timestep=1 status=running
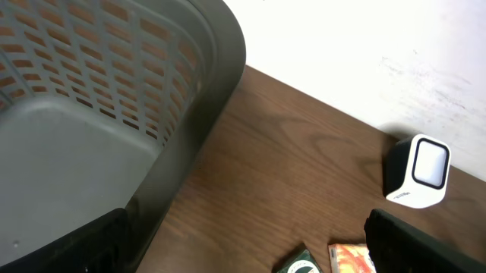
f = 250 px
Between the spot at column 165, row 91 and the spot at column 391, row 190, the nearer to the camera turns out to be the spot at column 165, row 91.
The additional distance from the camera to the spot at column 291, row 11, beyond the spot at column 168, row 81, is 154 mm.
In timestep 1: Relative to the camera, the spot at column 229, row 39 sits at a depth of 162 mm.
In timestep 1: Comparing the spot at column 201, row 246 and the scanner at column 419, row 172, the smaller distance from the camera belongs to the spot at column 201, row 246.
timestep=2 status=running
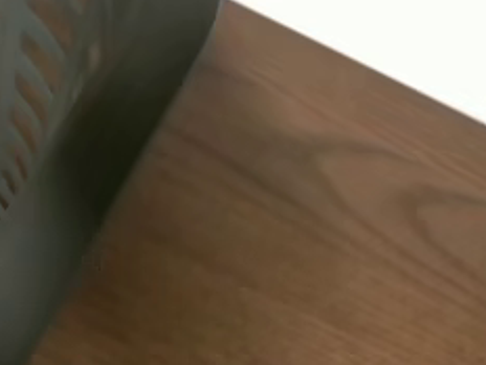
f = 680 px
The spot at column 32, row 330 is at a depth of 115 mm.
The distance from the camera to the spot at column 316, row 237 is 457 mm.
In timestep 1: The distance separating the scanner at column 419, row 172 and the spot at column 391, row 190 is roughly 57 mm.
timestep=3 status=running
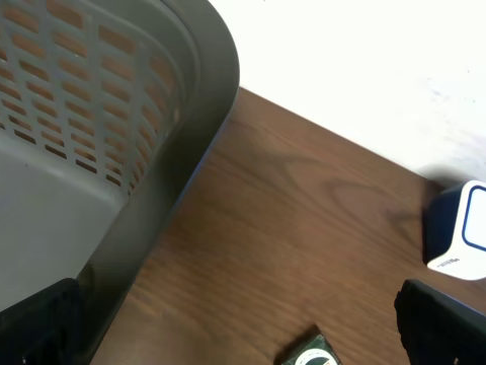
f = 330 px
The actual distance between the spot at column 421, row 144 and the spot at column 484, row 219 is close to 133 mm.
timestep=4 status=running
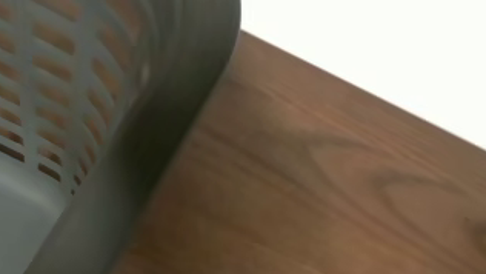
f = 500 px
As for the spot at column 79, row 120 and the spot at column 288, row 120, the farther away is the spot at column 288, row 120.
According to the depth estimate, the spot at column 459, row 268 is 469 mm from the camera.
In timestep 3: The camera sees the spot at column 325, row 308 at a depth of 414 mm.
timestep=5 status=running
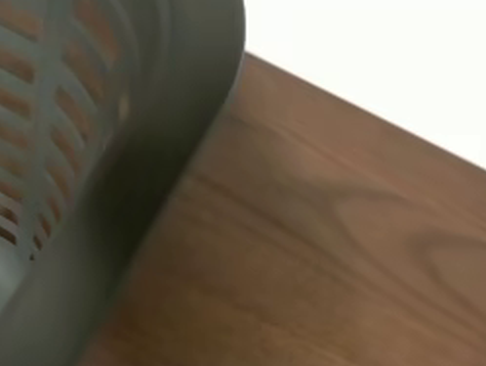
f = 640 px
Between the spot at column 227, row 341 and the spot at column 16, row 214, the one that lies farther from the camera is the spot at column 227, row 341.
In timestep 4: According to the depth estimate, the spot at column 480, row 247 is 488 mm from the camera.
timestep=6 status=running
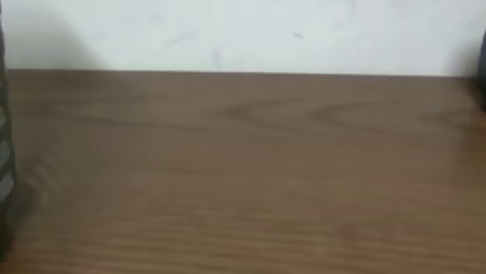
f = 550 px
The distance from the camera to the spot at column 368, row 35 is 600 mm.
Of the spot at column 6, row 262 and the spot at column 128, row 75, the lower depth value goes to the spot at column 6, row 262.
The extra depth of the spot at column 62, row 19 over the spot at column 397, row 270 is 260 mm.
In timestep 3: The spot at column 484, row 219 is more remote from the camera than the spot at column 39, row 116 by 149 mm.
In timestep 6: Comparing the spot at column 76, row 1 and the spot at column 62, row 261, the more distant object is the spot at column 76, row 1.
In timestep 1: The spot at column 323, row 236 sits 412 mm from the camera.
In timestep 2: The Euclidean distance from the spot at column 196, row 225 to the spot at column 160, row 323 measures 68 mm.
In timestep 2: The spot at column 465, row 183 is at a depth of 516 mm.
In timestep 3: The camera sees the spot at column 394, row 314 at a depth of 437 mm.
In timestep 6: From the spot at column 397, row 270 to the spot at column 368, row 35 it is 322 mm.
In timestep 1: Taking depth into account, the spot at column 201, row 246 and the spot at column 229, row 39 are 301 mm apart.
